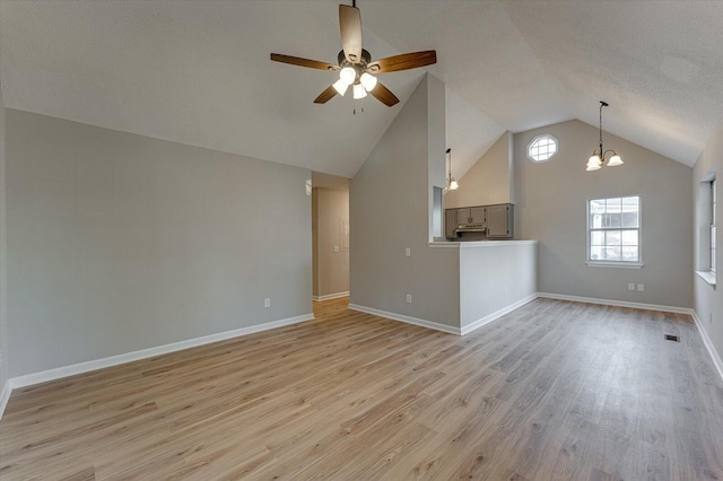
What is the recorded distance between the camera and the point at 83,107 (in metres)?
2.96

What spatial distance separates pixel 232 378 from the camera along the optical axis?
286 cm

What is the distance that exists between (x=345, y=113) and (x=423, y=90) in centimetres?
125

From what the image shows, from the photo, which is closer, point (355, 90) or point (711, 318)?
point (355, 90)

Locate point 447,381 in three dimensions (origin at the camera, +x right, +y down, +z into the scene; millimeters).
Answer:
(797, 1298, 2752)

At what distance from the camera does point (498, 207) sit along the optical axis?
21.9 feet

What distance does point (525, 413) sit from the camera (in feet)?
7.29

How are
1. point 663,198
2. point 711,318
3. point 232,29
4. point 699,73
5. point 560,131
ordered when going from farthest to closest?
point 560,131
point 663,198
point 711,318
point 232,29
point 699,73

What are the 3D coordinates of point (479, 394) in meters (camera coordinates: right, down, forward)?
(0.99, 1.30, 2.51)

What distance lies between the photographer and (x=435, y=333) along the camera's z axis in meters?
4.11

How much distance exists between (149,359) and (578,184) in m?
7.69

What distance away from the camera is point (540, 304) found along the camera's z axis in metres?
5.81

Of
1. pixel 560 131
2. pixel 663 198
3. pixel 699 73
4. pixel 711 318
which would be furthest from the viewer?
pixel 560 131

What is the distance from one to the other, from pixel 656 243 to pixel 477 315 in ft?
12.6

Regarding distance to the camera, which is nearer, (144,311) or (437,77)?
(144,311)

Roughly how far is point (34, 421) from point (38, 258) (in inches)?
58.5

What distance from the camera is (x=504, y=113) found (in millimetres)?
5773

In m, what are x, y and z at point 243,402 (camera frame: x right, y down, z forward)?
(-0.97, 1.33, 2.44)

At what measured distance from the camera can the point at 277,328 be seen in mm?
4500

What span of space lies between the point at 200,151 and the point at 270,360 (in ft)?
9.02

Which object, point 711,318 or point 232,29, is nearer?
point 232,29

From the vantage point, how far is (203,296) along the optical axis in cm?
385

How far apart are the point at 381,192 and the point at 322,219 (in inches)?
74.4
